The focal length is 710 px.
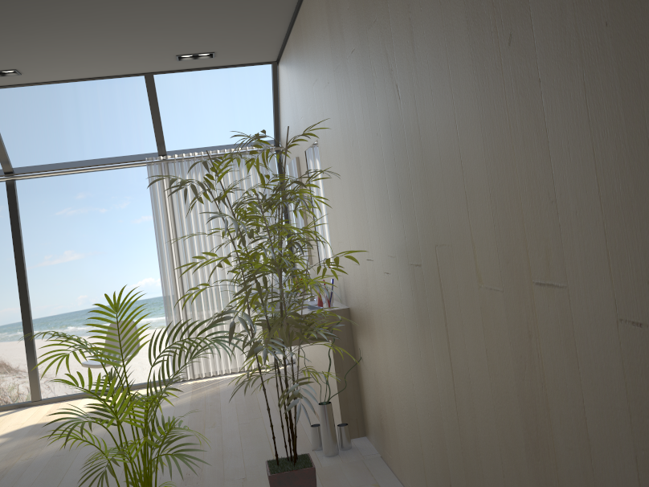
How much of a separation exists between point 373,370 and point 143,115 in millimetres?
14042

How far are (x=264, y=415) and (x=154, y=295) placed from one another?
39.7 ft

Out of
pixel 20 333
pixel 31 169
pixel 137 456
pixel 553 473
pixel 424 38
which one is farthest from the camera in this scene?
pixel 20 333

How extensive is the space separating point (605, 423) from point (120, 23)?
4041 millimetres

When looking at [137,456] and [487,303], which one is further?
[137,456]

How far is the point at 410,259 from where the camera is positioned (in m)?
2.80

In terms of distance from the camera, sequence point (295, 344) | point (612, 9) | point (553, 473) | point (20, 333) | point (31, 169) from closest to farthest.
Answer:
1. point (612, 9)
2. point (553, 473)
3. point (295, 344)
4. point (31, 169)
5. point (20, 333)

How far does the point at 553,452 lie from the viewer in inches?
69.9

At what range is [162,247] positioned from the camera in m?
6.53

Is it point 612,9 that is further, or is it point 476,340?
point 476,340

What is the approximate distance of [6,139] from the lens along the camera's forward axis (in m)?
15.8

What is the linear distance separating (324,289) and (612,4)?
2.00m

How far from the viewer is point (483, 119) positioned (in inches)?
74.7

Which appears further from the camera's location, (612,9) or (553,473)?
(553,473)

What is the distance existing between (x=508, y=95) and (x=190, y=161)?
16.9 feet

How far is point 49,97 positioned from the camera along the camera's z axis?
16.1m

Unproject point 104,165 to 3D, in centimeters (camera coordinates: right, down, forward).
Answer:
(-201, -71, 645)

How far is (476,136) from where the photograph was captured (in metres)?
1.96

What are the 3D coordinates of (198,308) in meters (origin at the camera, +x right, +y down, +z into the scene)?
(-1.16, 0.60, 6.63)

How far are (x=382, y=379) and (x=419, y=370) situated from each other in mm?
748

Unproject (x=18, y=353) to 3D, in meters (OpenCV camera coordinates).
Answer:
(-6.72, 2.42, 15.79)

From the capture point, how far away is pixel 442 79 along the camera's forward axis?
2170 millimetres

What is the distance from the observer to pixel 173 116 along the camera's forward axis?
1670 cm
